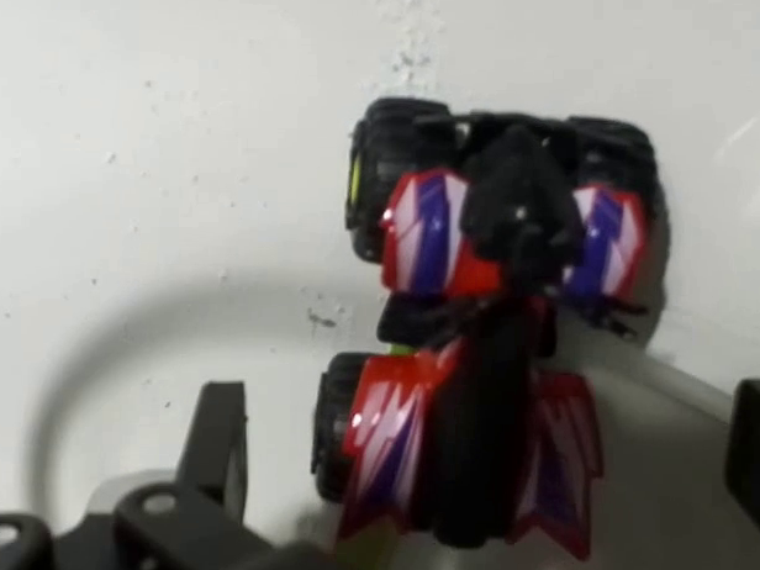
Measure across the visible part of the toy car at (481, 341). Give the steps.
True size ≈ 7.6 cm
Edges: (454, 545), (513, 115)
Size in the image = √((513 − 454)² + (545 − 115)²) = 434 px
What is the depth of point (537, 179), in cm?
14.1
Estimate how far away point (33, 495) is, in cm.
20.7
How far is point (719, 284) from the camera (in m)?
0.19
